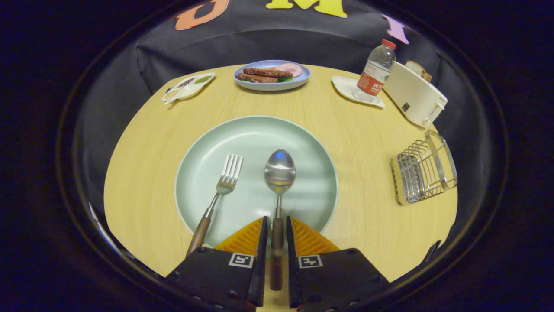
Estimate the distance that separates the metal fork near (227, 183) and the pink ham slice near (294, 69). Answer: Approximately 40.3 centimeters.
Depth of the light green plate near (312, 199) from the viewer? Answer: Close to 16.3 centimeters.
